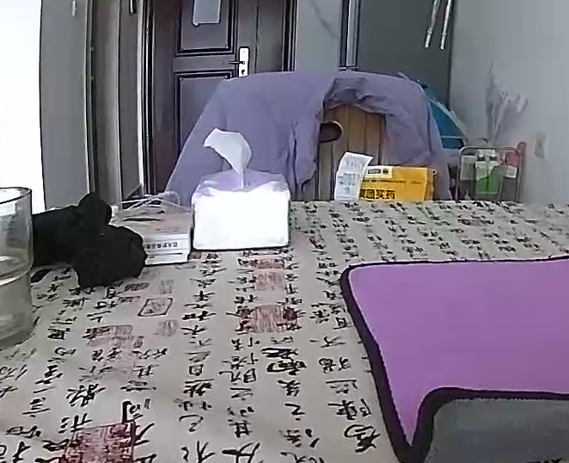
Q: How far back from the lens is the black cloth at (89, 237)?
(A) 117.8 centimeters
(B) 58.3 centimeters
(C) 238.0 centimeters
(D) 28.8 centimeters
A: (B)
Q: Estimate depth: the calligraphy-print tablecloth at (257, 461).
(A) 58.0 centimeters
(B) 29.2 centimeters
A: (B)
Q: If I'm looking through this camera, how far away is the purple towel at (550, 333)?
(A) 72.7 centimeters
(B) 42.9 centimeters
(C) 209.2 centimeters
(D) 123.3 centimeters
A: (B)
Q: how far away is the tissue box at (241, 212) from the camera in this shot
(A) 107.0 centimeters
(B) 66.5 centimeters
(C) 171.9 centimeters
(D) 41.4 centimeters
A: (B)
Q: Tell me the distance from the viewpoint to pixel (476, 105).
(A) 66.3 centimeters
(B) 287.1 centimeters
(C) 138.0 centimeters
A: (B)
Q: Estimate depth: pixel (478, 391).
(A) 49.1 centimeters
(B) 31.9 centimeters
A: (B)
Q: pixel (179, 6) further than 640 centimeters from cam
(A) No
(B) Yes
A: (A)
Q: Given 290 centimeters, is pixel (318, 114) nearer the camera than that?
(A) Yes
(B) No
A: (A)
